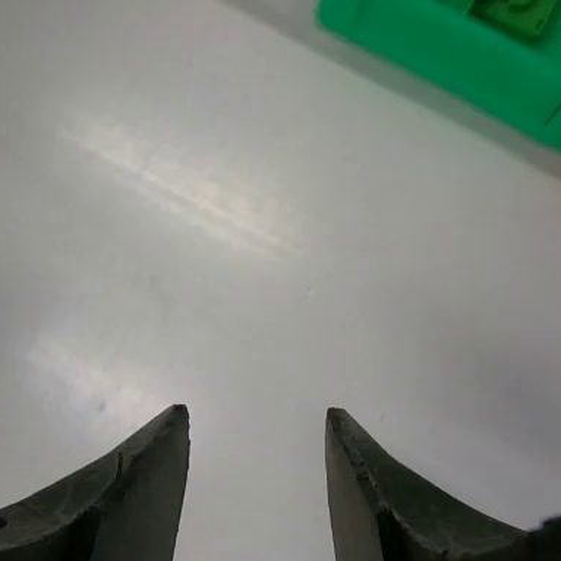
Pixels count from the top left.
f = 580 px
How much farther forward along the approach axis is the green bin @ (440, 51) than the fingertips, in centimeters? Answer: 15 centimeters
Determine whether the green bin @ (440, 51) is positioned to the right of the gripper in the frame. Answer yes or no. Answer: yes
